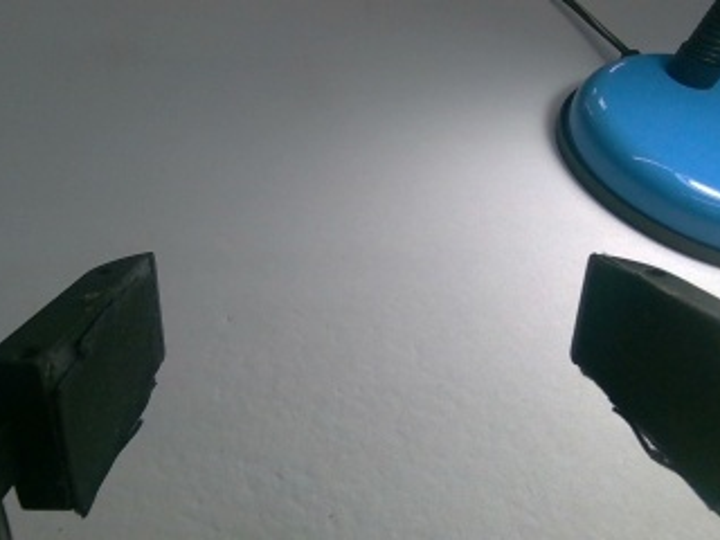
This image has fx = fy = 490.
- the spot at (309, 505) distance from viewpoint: 13.2 cm
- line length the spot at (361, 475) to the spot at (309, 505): 1.7 cm
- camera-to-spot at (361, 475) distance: 14.0 cm
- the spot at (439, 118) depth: 25.7 cm
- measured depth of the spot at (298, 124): 23.7 cm
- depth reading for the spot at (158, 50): 26.3 cm
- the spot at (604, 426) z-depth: 16.2 cm
